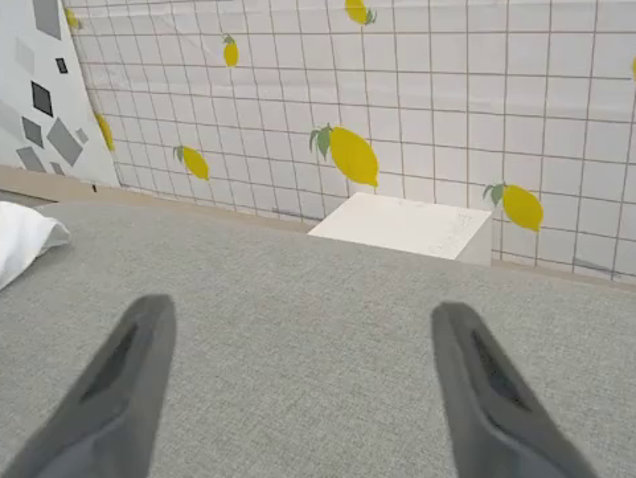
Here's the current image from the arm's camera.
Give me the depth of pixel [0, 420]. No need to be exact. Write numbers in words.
three hundred fourteen millimetres

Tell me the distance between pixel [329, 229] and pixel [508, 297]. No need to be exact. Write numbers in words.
five hundred eighty-one millimetres

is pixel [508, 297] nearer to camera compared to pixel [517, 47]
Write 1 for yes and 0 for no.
1

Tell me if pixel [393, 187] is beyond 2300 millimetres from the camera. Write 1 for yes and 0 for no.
0

